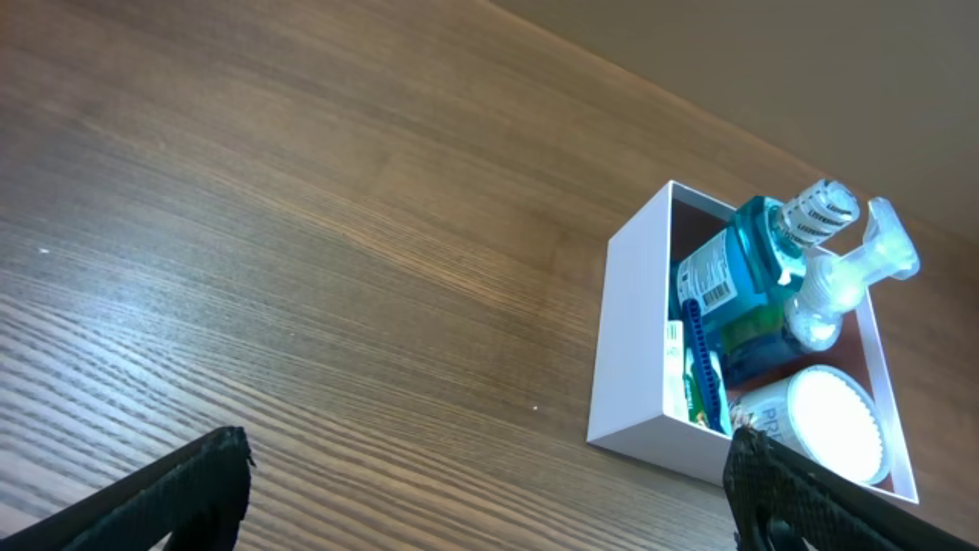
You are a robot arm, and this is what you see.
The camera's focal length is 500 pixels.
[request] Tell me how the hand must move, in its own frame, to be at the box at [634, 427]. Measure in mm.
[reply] right by 91 millimeters, down by 149 millimeters and forward by 166 millimeters
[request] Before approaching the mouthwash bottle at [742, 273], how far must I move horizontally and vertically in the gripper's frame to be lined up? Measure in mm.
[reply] right by 176 millimeters and down by 77 millimeters
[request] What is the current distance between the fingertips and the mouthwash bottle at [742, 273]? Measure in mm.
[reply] 307 millimeters
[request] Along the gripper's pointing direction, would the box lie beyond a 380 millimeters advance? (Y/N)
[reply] N
